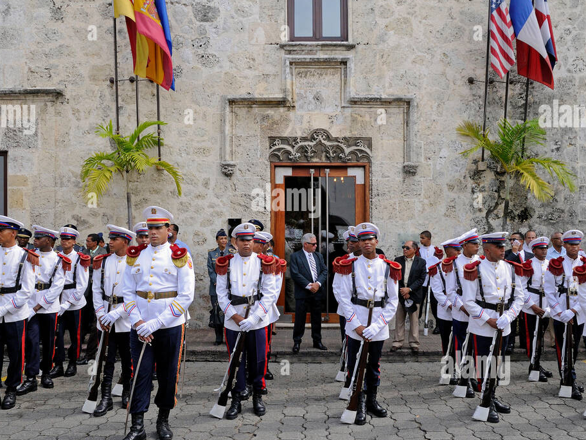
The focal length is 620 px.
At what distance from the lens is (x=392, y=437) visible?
6332 mm

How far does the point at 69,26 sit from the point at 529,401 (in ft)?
37.4

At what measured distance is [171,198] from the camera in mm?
13123

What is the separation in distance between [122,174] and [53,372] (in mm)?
5070

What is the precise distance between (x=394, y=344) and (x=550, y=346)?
3.26 meters

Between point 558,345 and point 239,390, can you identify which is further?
point 558,345

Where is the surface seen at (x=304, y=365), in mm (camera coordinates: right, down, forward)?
(185, 2392, 10250)

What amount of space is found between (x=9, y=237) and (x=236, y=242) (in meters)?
2.79

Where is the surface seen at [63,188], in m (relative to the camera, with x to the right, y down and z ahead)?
(-4.87, -0.66, 13.20)

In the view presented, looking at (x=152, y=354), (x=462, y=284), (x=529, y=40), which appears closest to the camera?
(x=152, y=354)

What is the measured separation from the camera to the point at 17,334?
297 inches

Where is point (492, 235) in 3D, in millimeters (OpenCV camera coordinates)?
(2339, 186, 7338)

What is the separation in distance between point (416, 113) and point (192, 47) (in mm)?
4921

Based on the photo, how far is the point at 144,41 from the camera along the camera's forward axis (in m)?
12.4

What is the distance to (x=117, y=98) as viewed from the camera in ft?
42.7

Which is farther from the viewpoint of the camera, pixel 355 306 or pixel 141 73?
pixel 141 73

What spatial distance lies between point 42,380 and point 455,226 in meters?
8.57

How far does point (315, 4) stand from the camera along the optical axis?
1346cm

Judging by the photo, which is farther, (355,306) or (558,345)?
(558,345)

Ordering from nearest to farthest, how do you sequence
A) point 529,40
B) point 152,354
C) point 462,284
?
point 152,354, point 462,284, point 529,40

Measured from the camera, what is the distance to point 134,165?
41.2ft

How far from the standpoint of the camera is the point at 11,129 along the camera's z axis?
13173 millimetres

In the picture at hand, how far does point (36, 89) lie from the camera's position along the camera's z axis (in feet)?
42.6
